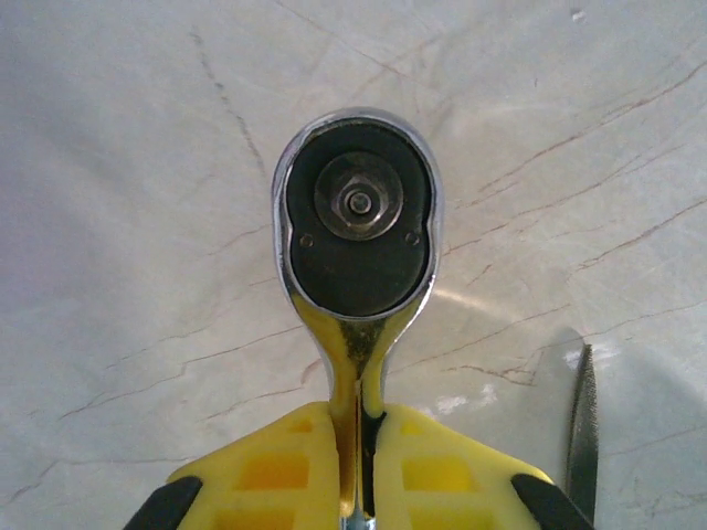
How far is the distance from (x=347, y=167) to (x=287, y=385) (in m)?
0.071

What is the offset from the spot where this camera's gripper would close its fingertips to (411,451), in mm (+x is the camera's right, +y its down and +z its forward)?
(9, -5, -22)

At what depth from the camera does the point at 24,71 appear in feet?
0.357

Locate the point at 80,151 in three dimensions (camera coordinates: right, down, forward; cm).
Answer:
(-7.0, -3.0, 11.1)

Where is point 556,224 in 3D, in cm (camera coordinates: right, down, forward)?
(4.6, -0.9, 9.5)

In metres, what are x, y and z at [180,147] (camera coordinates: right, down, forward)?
(-0.041, -0.029, 0.106)

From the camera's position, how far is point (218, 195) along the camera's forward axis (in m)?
0.108

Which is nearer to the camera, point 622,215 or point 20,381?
point 622,215

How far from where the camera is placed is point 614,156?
0.090m

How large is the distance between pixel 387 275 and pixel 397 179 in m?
0.015

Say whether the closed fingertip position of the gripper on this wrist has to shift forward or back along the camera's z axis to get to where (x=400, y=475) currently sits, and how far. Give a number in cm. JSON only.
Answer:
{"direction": "back", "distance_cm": 2.9}

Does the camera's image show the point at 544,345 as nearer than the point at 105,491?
Yes

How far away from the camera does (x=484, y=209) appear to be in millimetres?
97

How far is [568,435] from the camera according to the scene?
0.106m

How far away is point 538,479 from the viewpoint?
0.061 metres

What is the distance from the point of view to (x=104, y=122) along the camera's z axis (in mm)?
108

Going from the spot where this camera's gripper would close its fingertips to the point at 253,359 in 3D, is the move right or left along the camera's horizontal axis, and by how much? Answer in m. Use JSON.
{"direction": "left", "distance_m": 0.027}

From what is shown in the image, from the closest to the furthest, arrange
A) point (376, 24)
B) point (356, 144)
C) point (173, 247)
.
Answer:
1. point (356, 144)
2. point (376, 24)
3. point (173, 247)

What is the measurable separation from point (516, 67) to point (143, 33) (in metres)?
0.085

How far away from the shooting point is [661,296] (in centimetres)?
9.5

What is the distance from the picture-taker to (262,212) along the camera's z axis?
0.107 meters

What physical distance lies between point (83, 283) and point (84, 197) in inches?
0.96

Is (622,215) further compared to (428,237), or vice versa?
(622,215)

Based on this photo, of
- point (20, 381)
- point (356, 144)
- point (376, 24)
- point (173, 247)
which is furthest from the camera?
point (20, 381)

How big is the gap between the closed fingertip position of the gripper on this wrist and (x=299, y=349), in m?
0.028

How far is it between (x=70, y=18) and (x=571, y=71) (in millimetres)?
116
